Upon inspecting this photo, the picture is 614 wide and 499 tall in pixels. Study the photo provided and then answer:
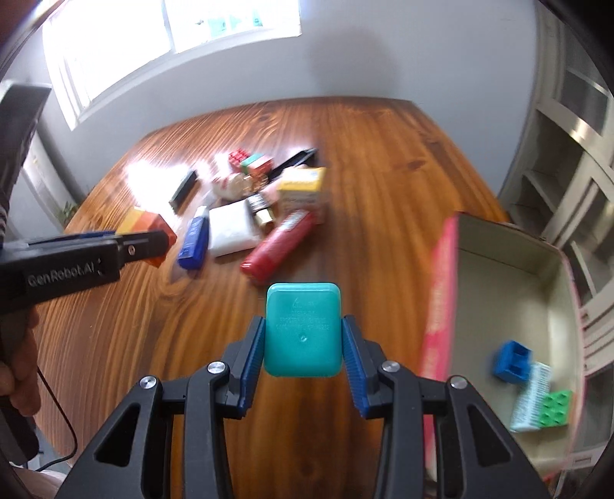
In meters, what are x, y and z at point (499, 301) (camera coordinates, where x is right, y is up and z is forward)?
(0.211, -0.041, 0.186)

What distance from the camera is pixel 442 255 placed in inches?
7.74

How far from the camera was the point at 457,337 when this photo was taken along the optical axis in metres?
0.175

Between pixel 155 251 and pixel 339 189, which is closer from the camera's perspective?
pixel 155 251

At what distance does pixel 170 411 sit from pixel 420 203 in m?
0.328

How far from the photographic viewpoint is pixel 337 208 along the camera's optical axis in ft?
0.944

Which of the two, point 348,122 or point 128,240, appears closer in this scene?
point 128,240

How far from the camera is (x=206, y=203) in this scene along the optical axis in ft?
1.068

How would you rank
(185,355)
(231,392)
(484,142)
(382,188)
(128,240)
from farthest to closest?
(484,142)
(382,188)
(185,355)
(128,240)
(231,392)

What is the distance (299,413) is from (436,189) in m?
0.334

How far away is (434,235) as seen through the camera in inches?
9.77

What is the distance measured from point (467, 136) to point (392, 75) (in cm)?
40.0

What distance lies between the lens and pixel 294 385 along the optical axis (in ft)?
0.573

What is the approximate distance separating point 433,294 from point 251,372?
0.620 feet

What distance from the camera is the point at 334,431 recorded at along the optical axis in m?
0.149

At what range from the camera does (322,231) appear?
0.268 m

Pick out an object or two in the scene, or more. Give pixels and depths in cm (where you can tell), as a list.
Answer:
- pink box [438, 292]: 18.4 cm
- blue brick [512, 359]
- green brick [554, 407]
- teal case [303, 327]: 11.0 cm

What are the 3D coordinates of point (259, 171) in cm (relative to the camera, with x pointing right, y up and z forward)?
(-6.0, 12.9, 31.3)
